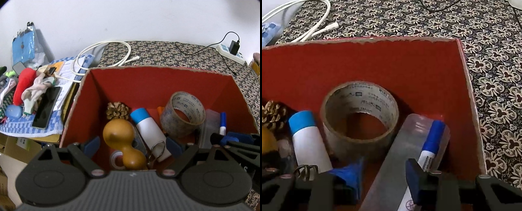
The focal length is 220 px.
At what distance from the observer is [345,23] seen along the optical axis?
450mm

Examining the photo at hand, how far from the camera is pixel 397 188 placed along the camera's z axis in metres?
0.19

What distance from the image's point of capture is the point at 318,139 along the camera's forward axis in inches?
10.36

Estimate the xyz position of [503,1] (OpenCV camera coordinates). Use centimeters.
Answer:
(29.0, -27.0, 48.0)

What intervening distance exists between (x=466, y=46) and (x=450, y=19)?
0.312 ft

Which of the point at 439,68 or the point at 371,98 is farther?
the point at 371,98

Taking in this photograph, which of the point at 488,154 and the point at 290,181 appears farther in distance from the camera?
the point at 488,154

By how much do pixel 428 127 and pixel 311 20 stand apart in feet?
1.35

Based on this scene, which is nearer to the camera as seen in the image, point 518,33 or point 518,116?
point 518,116

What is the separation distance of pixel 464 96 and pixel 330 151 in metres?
0.17

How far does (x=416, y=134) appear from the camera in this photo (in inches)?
8.61

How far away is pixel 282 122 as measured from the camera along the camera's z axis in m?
0.28

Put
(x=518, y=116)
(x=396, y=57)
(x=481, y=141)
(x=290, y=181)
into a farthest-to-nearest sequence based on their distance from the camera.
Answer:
(x=518, y=116) > (x=396, y=57) > (x=481, y=141) > (x=290, y=181)

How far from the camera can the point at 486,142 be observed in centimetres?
26.6

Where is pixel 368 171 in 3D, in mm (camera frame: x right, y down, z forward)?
(-27, 77, 250)

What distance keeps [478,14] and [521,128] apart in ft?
0.96

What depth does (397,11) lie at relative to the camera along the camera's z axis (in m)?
0.47

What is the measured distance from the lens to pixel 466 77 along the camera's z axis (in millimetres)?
166

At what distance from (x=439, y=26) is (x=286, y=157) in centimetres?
36.3

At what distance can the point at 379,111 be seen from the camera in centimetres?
27.9

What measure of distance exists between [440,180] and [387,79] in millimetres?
171

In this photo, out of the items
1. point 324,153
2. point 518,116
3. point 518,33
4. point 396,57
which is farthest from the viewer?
point 518,33

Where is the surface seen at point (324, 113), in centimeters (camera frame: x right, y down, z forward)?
(-6.9, 0.8, 22.1)
